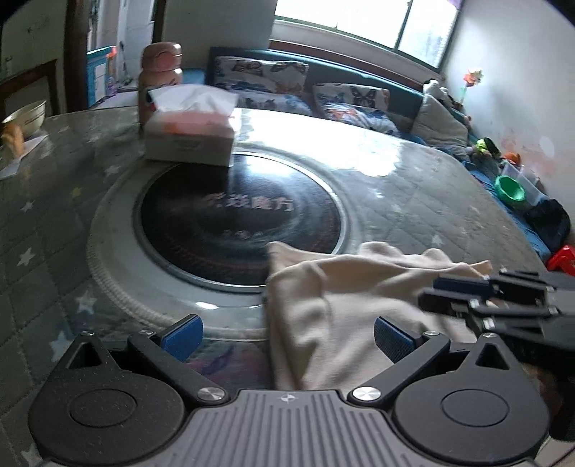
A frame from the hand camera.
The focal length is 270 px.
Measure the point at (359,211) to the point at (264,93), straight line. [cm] 145.8 cm
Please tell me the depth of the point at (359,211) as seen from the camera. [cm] 32.0 cm
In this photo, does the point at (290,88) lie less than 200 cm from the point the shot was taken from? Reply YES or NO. YES
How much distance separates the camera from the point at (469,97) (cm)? 188.9 cm
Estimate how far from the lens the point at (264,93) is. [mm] 1416 mm
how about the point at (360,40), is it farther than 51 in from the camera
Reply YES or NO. YES
